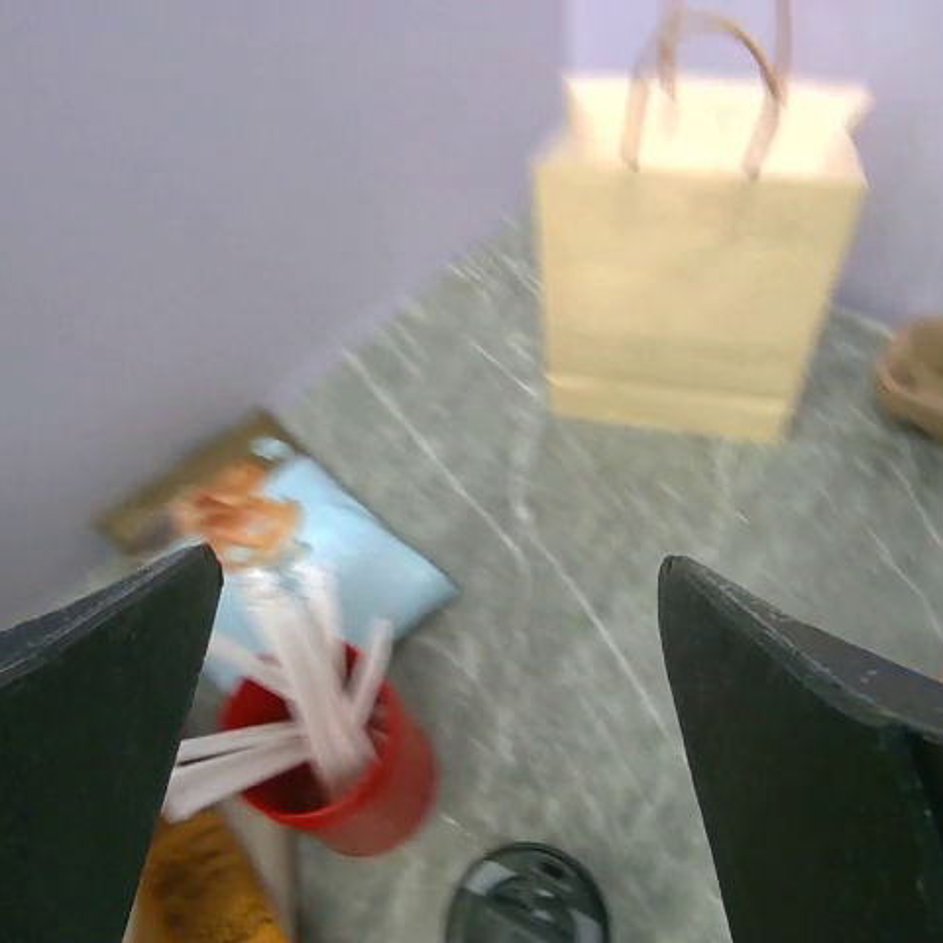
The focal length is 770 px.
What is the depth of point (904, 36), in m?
0.599
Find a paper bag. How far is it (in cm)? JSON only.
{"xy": [696, 211], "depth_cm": 50.9}
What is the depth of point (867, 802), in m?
0.072
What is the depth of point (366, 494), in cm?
71.6
